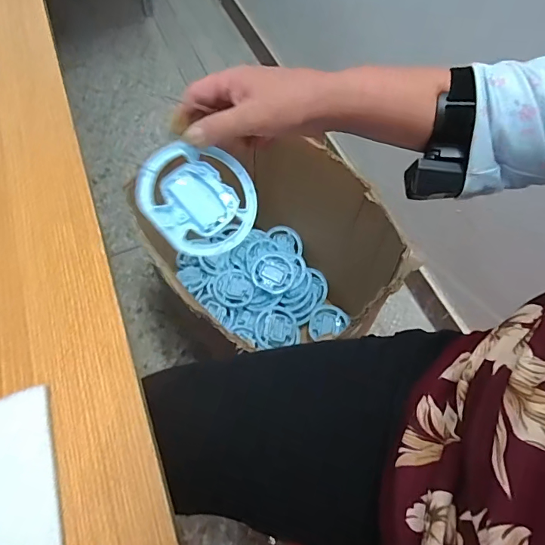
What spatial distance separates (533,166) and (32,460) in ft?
1.386

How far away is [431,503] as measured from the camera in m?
0.281

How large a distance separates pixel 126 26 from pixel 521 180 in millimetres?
1769

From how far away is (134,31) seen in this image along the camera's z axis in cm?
166.6

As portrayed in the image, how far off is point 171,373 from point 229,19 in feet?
5.396

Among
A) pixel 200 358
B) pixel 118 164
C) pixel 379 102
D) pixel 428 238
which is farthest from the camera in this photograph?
pixel 118 164

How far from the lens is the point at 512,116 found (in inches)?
12.84

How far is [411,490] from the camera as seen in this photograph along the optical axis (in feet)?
1.010

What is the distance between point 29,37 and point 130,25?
1417mm

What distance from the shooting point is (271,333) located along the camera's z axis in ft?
3.315

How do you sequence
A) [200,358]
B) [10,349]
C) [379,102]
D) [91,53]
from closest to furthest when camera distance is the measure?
1. [10,349]
2. [379,102]
3. [200,358]
4. [91,53]

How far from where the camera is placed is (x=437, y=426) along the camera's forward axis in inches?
12.84

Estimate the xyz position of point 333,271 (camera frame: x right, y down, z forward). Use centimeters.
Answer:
(15.7, -0.3, 109.5)

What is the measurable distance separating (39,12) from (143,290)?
2.251ft

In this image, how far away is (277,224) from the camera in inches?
42.73

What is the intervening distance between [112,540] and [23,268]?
203 mm

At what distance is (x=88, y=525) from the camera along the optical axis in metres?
0.243

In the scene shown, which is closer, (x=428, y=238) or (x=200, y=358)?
(x=428, y=238)

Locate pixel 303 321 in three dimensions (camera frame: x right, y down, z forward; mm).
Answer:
(77, 122, 1061)

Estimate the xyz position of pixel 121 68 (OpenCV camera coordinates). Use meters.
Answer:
(-0.596, -0.804, 1.667)

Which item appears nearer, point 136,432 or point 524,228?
point 136,432

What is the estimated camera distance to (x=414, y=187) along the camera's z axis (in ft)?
1.208

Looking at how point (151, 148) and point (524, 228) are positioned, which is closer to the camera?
point (524, 228)
